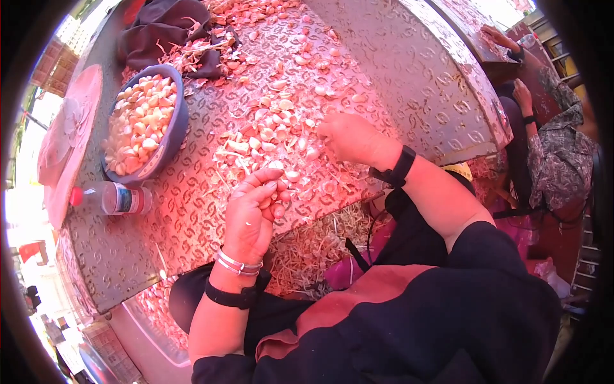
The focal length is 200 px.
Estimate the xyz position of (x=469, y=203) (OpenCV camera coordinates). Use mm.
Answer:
(239, 5, 213)

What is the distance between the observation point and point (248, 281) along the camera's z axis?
240 millimetres

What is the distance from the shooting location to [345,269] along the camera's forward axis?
0.61m

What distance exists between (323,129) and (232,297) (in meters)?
0.29

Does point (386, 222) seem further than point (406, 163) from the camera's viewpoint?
Yes

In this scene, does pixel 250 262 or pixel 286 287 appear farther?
pixel 286 287

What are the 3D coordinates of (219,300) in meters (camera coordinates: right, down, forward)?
(-0.114, 0.133, 0.218)

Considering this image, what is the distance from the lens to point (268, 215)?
11.24 inches

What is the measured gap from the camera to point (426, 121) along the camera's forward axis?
282mm

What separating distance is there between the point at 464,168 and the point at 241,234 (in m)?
0.58

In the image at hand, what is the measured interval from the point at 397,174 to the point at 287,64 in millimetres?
349

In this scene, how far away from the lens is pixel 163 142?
0.887ft

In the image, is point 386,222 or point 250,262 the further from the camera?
point 386,222

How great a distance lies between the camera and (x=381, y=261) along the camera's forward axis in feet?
1.37

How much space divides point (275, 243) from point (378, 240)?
1.251 ft

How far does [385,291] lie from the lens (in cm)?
25.9

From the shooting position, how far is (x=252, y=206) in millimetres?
233

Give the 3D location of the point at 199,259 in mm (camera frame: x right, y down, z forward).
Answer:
(-230, 129, 368)

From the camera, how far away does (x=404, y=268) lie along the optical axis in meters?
0.25

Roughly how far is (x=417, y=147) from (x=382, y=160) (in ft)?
0.47

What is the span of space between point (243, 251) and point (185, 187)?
250 mm
